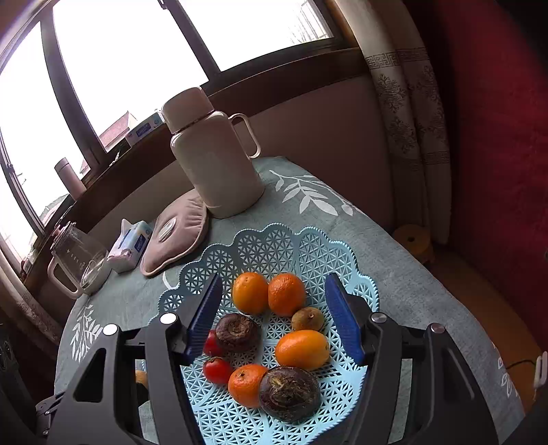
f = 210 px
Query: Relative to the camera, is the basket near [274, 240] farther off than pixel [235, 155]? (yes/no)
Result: No.
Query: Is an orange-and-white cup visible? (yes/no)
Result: No.
